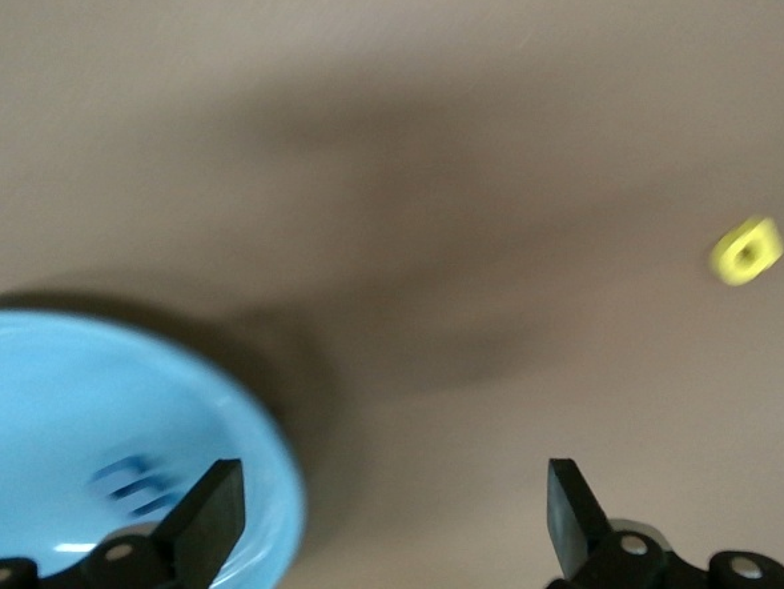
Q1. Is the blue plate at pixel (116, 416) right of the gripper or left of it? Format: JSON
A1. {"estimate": "left"}

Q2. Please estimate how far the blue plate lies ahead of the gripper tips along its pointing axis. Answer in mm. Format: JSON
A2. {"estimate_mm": 54}

